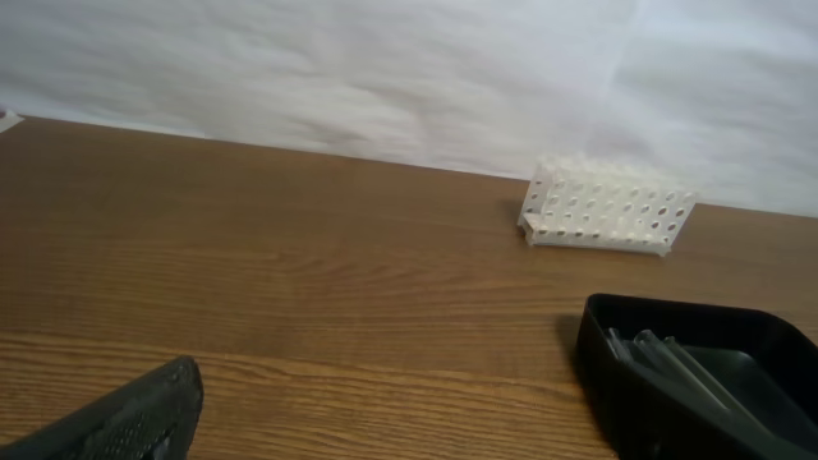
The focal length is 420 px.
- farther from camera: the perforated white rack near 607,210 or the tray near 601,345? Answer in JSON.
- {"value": "perforated white rack"}
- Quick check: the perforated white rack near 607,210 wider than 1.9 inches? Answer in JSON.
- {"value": true}
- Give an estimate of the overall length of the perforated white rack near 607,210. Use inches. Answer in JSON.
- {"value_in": 7.1}
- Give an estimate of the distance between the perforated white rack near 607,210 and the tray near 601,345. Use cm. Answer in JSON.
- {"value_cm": 20.9}
